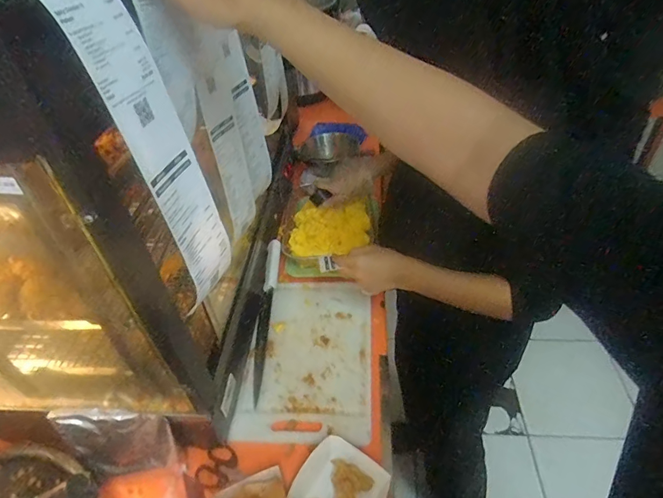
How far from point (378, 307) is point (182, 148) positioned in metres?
0.559

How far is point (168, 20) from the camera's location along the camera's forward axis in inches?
16.29

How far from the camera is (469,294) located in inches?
26.49

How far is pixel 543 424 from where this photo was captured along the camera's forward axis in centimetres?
136.5

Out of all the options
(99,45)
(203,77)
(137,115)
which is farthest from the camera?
(203,77)

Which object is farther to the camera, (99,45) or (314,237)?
(314,237)

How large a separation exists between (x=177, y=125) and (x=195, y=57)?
0.472 feet

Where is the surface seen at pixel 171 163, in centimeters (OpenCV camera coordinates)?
(-15.4, -8.2, 40.5)

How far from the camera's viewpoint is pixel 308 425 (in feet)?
2.256

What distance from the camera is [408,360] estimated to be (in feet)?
4.335

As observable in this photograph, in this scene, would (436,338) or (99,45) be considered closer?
(99,45)

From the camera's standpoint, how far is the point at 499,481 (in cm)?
133.7

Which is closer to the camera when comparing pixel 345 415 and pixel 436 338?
pixel 345 415

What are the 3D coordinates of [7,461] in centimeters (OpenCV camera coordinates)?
(-49.5, 32.5, 64.2)

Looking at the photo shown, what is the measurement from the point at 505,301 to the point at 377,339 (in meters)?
0.258

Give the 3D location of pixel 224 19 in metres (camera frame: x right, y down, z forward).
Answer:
(-0.098, -0.210, 0.383)

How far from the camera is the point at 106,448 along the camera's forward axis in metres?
0.622

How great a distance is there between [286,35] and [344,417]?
0.561m

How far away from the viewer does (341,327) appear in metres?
0.822

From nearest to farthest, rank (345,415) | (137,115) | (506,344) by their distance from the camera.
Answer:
1. (137,115)
2. (345,415)
3. (506,344)

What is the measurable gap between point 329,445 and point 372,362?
16.9cm

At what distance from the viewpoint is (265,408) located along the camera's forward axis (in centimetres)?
72.0

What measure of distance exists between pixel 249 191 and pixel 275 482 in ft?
1.431
